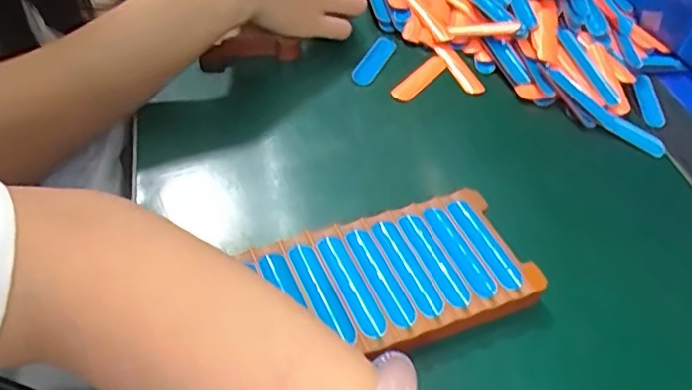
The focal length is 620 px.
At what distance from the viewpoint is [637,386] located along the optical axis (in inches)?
11.86

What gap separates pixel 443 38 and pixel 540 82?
0.084 m

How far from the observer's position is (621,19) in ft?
1.694

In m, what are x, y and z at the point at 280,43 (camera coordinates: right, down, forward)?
(-0.047, -0.109, 0.449)

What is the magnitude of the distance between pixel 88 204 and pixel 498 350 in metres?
0.204

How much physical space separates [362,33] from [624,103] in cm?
19.9

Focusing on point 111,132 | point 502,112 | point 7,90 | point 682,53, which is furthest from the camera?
point 682,53

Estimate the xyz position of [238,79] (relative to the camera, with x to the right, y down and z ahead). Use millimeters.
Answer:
(-75, -81, 435)

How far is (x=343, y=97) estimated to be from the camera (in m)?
0.443

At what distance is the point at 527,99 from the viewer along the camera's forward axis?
450mm

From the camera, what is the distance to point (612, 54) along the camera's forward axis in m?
0.475

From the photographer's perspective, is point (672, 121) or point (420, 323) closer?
point (420, 323)

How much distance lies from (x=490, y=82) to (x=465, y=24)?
0.214 ft

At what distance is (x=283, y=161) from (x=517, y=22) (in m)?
0.232

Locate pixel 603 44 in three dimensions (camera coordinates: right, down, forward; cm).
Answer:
(19.9, -11.7, 48.2)

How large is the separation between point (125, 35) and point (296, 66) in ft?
0.412

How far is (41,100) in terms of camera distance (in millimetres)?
358

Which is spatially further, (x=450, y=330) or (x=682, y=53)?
(x=682, y=53)

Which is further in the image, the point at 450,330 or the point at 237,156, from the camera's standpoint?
the point at 237,156

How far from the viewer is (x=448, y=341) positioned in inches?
12.19

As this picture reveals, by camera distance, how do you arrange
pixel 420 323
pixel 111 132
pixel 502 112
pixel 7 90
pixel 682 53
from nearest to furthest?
pixel 420 323
pixel 7 90
pixel 111 132
pixel 502 112
pixel 682 53

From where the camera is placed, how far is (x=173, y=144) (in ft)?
1.261

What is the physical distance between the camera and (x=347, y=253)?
33.2 cm
